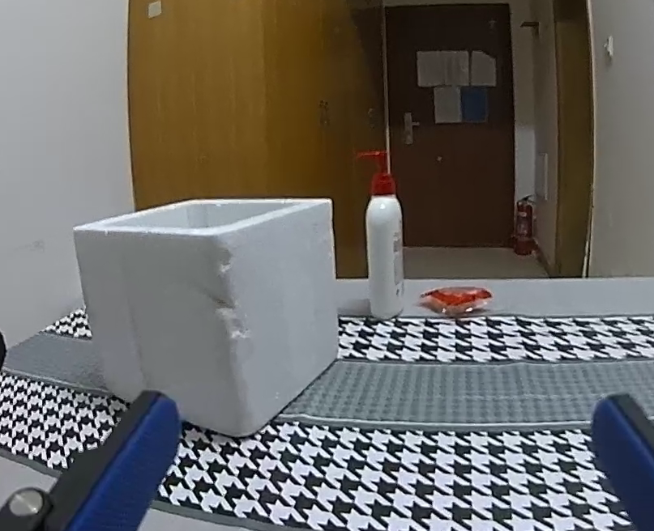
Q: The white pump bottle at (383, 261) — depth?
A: 0.58 m
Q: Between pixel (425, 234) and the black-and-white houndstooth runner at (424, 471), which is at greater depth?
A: pixel (425, 234)
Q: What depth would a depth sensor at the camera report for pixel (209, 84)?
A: 1.64 m
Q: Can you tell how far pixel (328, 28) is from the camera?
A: 2.26 m
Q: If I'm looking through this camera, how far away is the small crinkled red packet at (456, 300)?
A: 0.58 m
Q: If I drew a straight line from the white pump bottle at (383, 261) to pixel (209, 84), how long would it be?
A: 1.33 m
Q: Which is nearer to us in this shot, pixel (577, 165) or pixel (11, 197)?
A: pixel (11, 197)
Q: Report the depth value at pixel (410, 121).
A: 3.94 m
